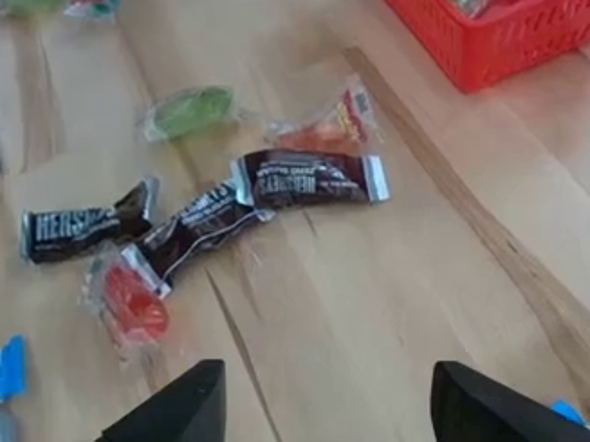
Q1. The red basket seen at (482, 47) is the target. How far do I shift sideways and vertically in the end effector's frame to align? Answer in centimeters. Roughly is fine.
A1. 8 right and 7 up

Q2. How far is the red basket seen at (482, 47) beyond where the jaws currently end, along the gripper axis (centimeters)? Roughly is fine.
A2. 20

